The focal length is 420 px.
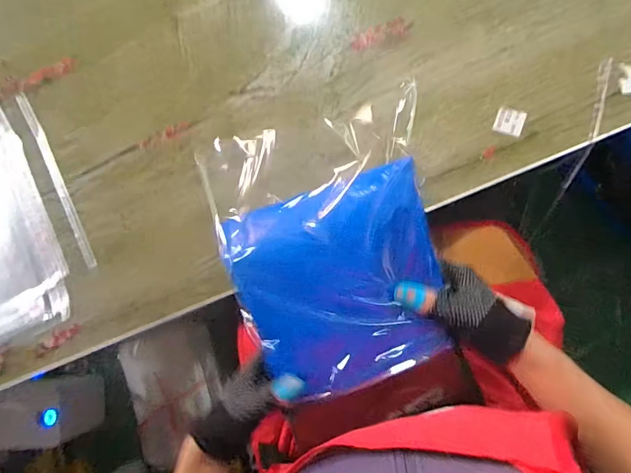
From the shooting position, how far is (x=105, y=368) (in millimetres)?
980

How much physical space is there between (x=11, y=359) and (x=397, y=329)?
47.8 centimetres

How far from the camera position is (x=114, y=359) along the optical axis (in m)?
0.99

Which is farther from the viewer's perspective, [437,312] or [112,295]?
[112,295]

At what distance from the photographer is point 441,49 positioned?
0.48 meters

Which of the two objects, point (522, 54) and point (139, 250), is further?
point (139, 250)

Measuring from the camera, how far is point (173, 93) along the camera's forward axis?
1.795 feet

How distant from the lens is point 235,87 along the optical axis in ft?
1.73

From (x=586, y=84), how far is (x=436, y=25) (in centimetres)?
17.8

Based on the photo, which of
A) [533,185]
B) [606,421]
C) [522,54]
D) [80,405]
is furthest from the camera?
[80,405]

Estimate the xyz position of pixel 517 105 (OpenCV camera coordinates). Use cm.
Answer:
(22.5, -14.5, 45.9)

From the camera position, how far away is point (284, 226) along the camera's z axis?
394mm

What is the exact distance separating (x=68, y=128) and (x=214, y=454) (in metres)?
0.44

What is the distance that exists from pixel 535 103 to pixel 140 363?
0.91 metres

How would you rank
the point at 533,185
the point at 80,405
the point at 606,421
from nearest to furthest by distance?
the point at 606,421 → the point at 533,185 → the point at 80,405

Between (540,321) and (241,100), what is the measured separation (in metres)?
0.46

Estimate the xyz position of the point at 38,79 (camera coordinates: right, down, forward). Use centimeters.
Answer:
(-37.0, -21.1, 58.8)

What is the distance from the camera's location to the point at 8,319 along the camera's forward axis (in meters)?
0.54

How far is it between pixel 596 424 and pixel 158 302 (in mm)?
464

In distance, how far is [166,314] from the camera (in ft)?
1.68

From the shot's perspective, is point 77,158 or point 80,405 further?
point 80,405

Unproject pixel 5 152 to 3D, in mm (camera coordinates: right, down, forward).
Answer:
(-425, -116, 607)

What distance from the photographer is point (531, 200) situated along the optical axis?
523mm
